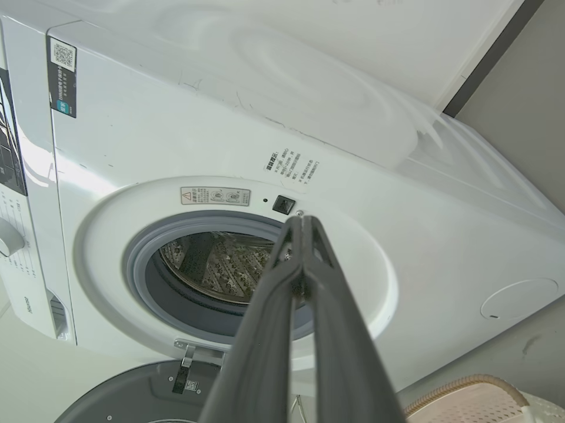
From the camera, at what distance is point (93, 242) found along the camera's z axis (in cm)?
41.3

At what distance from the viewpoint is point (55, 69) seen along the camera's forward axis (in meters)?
0.252

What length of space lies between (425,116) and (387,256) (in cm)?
39.4

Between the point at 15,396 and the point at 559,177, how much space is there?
1.745 metres

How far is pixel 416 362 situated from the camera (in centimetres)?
56.4

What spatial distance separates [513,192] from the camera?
0.430m

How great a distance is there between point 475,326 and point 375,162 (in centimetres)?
38.4

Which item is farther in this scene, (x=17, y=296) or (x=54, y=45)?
(x=17, y=296)

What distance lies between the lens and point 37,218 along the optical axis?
0.374 meters

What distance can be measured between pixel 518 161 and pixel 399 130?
0.368m

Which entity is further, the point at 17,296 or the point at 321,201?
the point at 17,296

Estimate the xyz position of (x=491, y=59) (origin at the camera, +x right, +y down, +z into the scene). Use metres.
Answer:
(0.557, -0.408, 0.723)

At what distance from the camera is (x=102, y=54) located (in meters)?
0.242

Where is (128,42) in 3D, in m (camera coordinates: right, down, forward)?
(-0.144, -0.158, 0.271)

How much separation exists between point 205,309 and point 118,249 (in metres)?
0.242

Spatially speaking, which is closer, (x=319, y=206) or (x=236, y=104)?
(x=236, y=104)

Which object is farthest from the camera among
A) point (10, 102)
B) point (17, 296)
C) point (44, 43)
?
point (17, 296)

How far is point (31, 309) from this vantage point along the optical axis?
531 millimetres

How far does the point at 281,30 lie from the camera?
72.8 cm

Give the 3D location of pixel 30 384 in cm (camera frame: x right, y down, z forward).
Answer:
(-91.8, 63.2, 105.8)

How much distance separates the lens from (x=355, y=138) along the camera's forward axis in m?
0.324

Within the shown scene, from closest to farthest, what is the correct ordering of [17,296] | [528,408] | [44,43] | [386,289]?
1. [44,43]
2. [528,408]
3. [386,289]
4. [17,296]

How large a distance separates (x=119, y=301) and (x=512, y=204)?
635mm
